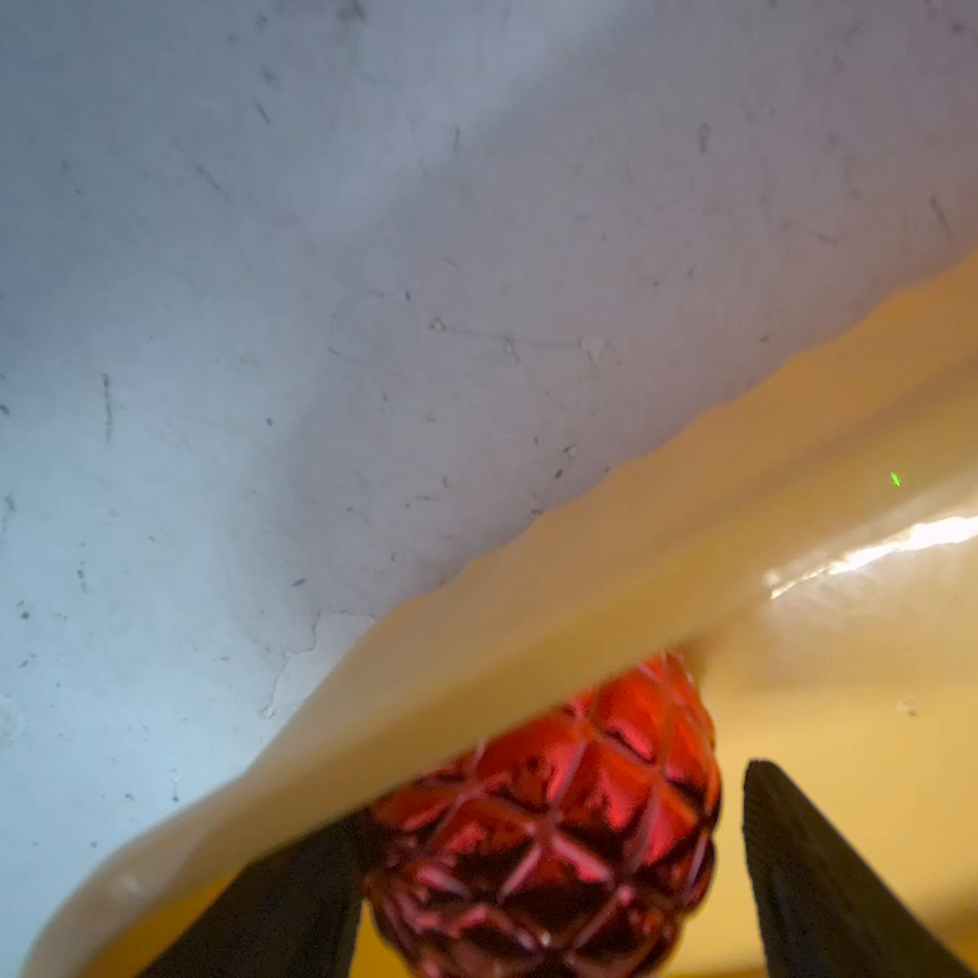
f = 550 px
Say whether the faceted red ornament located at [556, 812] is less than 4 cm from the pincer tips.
yes

